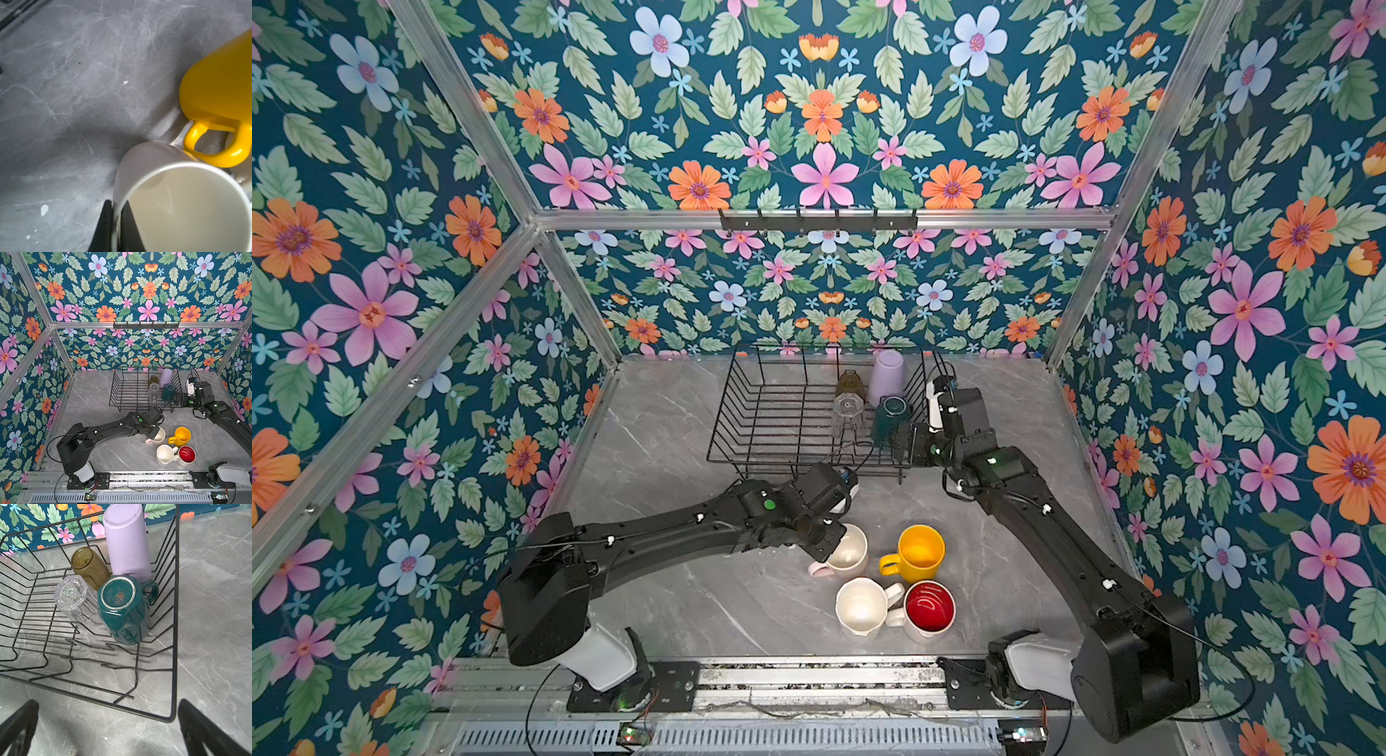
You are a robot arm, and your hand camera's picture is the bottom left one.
1. How far are you from the dish rack at x=174, y=635? Measure from the fingertips. Tell me briefly.
Estimated at 12.0 cm.
